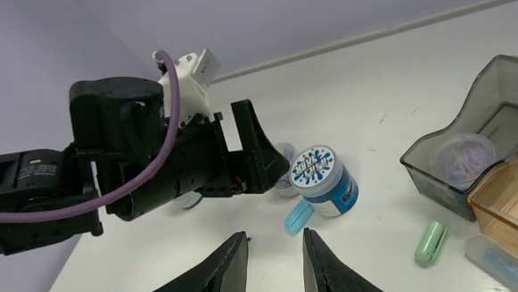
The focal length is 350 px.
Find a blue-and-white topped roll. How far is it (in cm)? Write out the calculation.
Position in the image: (319, 176)
Opposite edges: (301, 153), (347, 210)
Size in the image = sqrt((347 - 301)^2 + (210 - 153)^2) = 73 px
Physical size ≈ 8.8 cm
Depth = focal length * physical size / size in the image = 350 * 8.8 / 73 = 42.2 cm
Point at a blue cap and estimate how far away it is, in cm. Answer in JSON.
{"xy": [301, 212], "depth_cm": 45.3}
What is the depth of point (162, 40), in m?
0.820
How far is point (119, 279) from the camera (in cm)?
60.5
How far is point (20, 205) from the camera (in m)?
0.249
